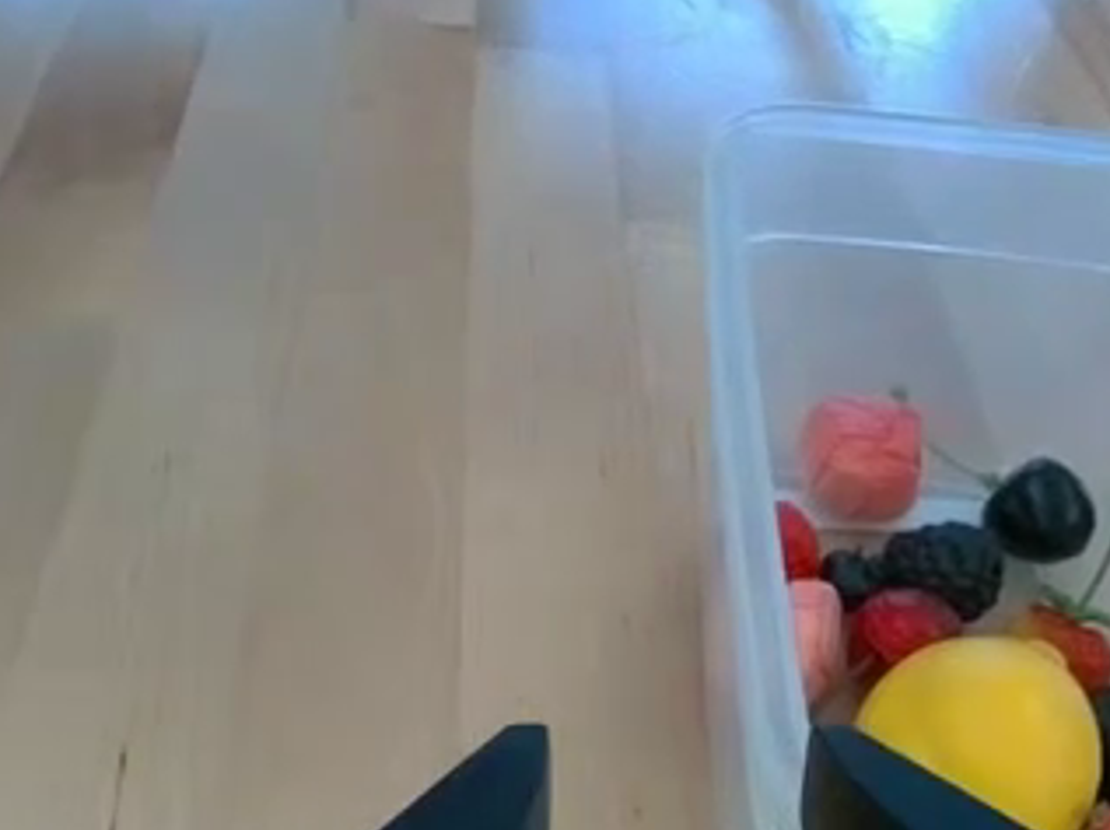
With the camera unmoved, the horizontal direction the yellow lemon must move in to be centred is left.
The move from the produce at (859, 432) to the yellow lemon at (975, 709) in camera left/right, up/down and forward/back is 0.2 inches to the right, 2.5 inches down and 2.5 inches back.
